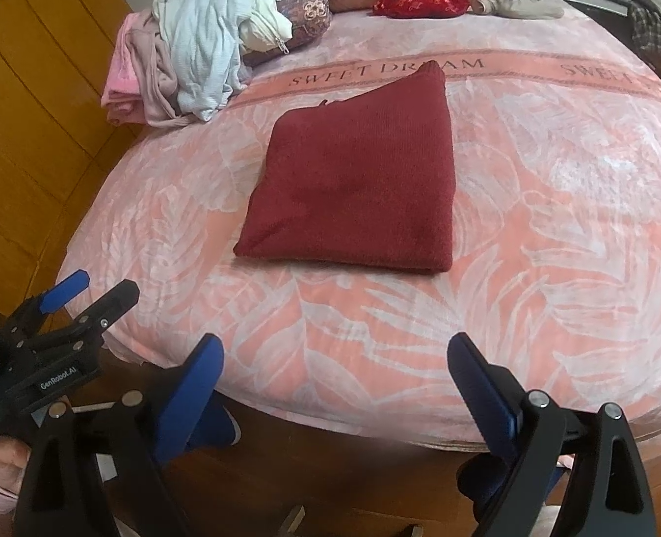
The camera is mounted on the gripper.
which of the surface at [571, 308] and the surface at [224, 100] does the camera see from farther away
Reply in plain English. Between the surface at [571, 308] and the surface at [224, 100], the one lying at greater depth is the surface at [224, 100].
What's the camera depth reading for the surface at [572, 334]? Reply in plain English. The surface at [572, 334] appears at a camera distance of 19.4 cm.
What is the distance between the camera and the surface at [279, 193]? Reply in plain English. From the lens, the surface at [279, 193] is about 32.2 cm away.
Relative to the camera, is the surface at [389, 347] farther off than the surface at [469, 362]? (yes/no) yes
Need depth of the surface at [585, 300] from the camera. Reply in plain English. The camera sees the surface at [585, 300] at a depth of 20.1 cm.
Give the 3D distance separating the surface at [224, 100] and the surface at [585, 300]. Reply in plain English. In the real scene, the surface at [224, 100] and the surface at [585, 300] are separated by 81.4 cm, point to point.
